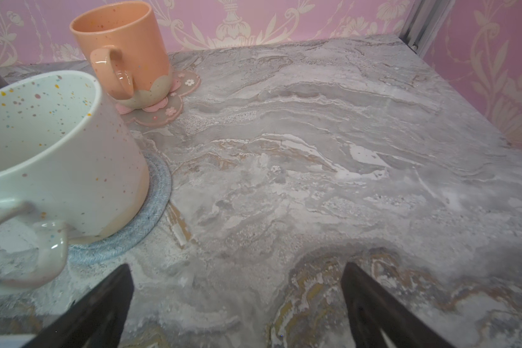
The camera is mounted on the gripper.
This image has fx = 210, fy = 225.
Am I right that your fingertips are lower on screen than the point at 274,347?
no

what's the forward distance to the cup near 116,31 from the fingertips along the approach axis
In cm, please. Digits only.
17.3

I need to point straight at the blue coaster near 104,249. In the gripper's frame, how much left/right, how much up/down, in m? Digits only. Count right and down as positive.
(-0.105, 0.051)

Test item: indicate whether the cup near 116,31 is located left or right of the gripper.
left

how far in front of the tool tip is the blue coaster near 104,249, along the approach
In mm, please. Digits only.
57

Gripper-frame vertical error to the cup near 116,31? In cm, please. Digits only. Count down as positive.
-9.6

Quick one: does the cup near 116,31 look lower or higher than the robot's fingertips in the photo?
higher

